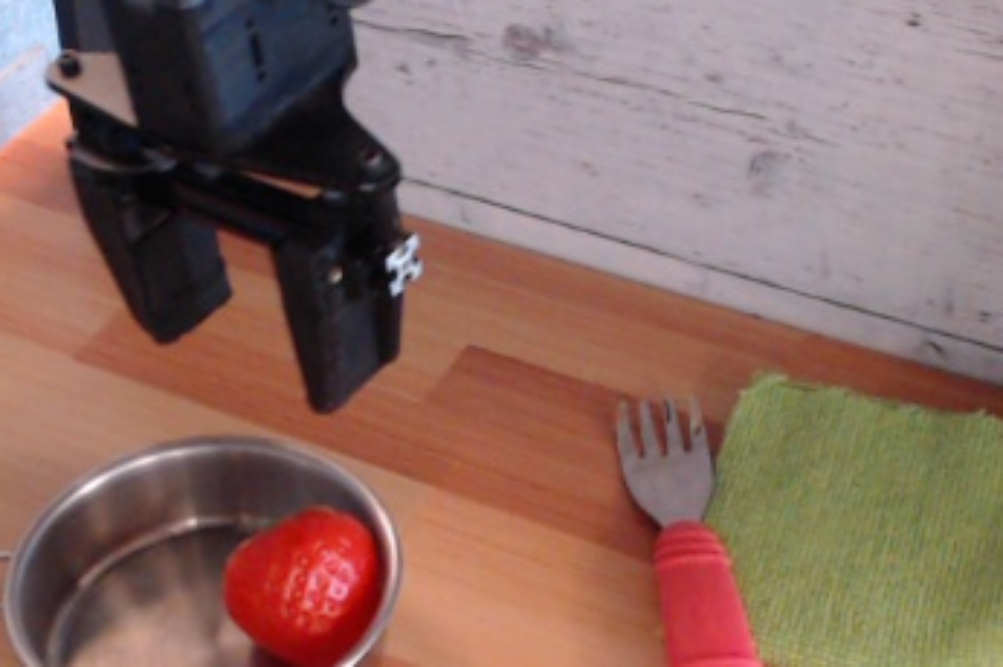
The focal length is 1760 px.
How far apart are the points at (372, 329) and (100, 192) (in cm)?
7.1
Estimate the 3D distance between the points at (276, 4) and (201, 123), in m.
0.03
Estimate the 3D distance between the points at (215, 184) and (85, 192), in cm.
3.5
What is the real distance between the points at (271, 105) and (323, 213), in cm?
2.7
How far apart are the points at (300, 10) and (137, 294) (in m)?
0.09
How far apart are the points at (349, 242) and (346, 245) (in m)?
0.001
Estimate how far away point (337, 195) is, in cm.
37.9
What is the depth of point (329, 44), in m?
0.39
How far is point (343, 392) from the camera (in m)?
0.41
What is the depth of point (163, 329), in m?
0.44
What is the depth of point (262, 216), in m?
0.39
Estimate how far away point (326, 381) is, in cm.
40.3
